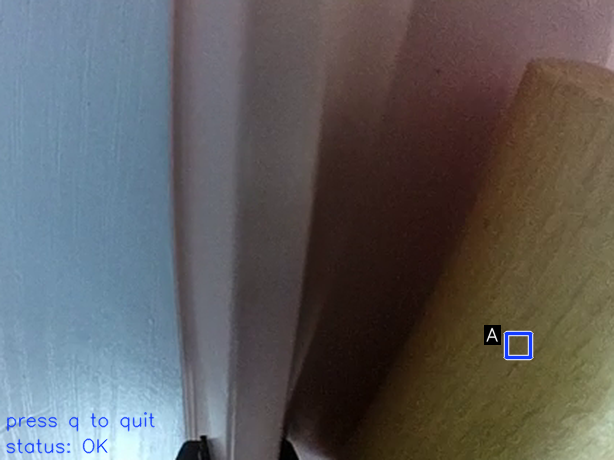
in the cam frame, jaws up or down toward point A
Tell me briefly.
Up, in the image.
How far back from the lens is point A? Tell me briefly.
0.049 m or so.
